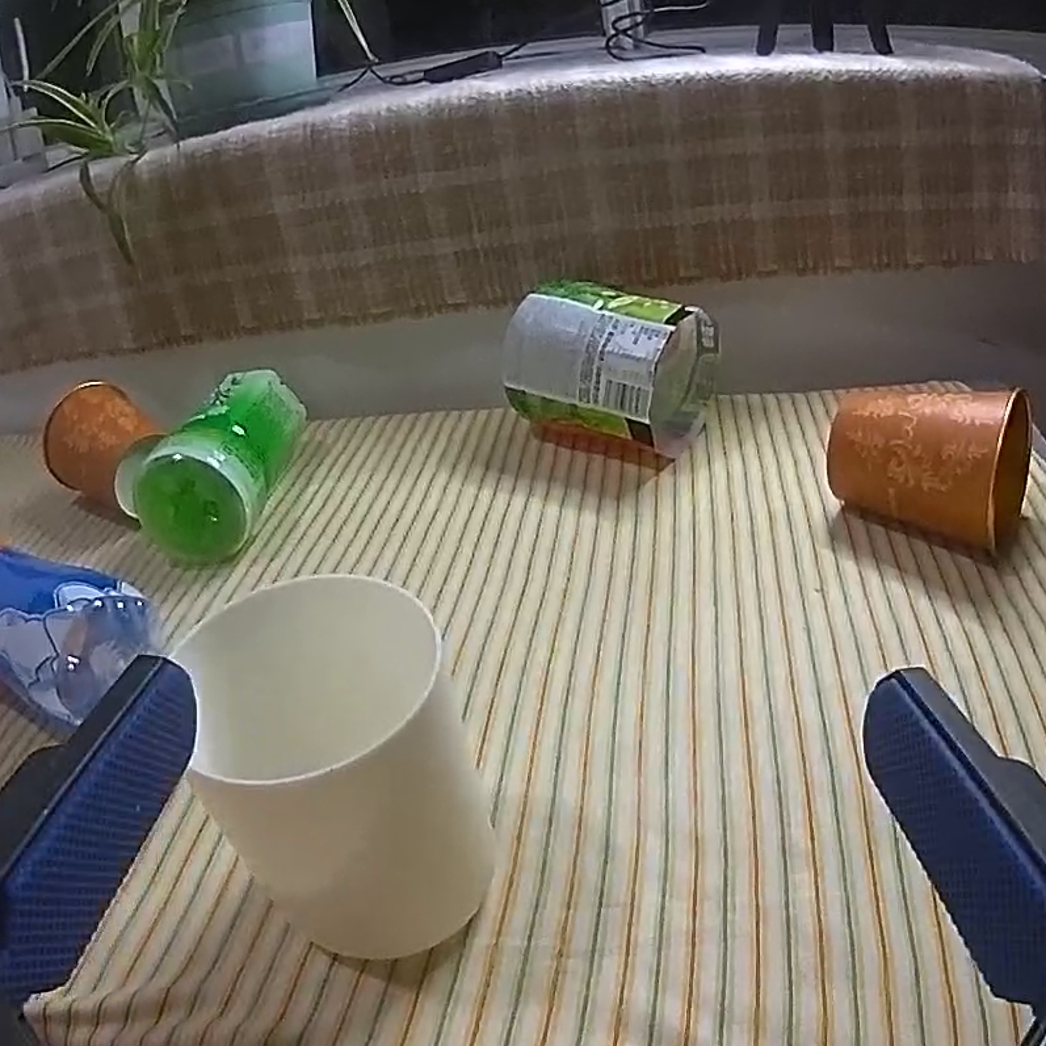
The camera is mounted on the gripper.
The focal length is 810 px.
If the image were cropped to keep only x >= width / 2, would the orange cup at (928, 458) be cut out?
No
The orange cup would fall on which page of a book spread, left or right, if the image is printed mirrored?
Left
